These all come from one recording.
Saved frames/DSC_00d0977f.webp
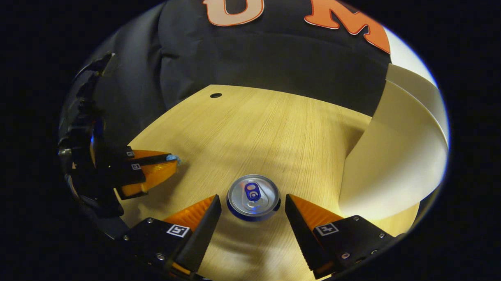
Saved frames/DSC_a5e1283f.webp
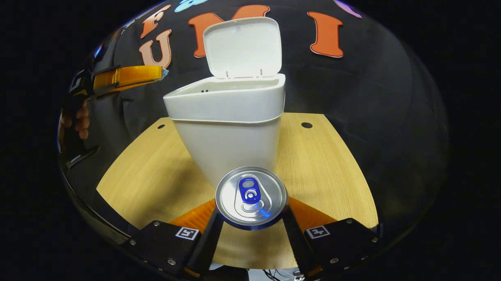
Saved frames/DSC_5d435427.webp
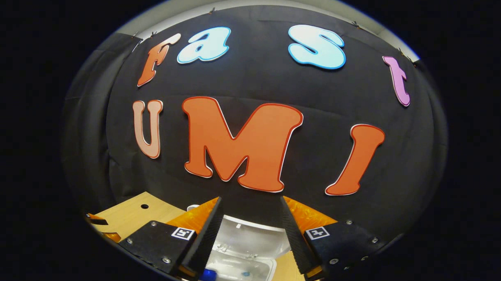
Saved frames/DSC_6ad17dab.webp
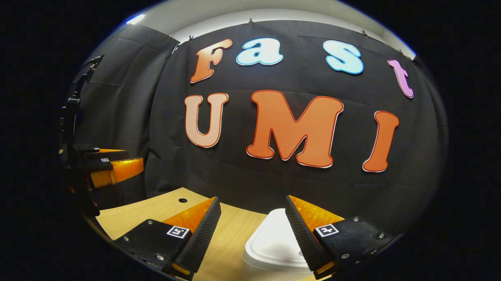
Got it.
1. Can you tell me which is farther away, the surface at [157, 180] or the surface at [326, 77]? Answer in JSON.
{"result": "surface at [157, 180]"}
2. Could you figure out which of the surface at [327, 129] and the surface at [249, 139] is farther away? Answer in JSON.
{"result": "surface at [249, 139]"}
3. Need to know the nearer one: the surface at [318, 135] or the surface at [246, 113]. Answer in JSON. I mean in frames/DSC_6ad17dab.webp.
{"result": "surface at [318, 135]"}
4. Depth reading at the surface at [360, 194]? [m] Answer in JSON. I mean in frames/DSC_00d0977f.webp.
{"result_m": 0.129}
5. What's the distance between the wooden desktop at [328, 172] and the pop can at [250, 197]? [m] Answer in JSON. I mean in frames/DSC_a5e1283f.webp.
{"result_m": 0.323}
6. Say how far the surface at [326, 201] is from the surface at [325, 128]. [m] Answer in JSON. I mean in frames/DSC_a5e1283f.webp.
{"result_m": 0.390}
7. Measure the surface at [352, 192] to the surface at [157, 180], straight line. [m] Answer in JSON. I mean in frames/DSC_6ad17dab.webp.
{"result_m": 1.014}
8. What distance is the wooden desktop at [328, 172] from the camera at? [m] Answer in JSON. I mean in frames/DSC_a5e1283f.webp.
{"result_m": 0.337}
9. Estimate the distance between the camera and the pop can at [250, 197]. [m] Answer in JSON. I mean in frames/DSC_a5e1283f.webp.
{"result_m": 0.110}
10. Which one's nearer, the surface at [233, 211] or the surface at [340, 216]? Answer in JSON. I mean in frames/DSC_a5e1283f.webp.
{"result": "surface at [233, 211]"}
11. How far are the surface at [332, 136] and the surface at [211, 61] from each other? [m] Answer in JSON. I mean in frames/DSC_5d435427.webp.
{"result_m": 0.401}
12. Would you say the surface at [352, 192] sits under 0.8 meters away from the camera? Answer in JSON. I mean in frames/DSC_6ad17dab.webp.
{"result": true}
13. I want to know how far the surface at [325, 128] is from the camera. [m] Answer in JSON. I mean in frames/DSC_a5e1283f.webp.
{"result_m": 0.537}
